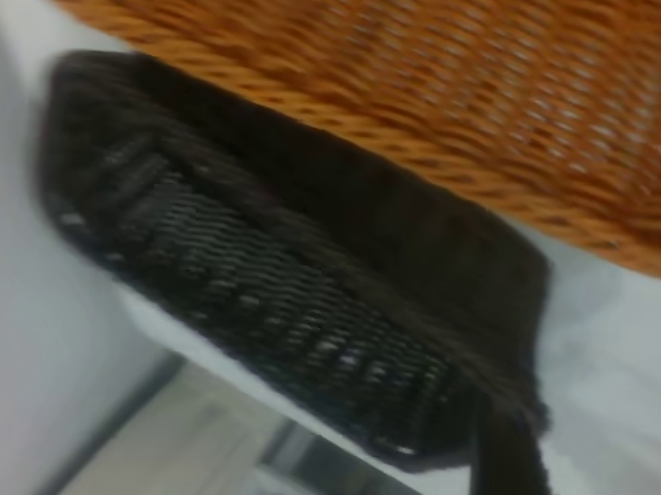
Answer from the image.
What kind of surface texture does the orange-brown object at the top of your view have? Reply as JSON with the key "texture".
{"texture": "woven"}

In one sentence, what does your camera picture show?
A dark woven basket sits on a pale surface, with part of an orange-brown woven object above it, in a slightly blurry, tilted view.

closest to cam between the surface at (288, 285) and the brown basket at (469, 65)?
brown basket at (469, 65)

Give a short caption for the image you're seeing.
Woven items on a pale surface

what is the distance from camera to the black basket at (284, 272) minus the distance to the surface at (572, 62)
Measure in mm. Number only.
233

What's the distance from my viewpoint to the surface at (653, 246)? Measure in mm. Number only.
223

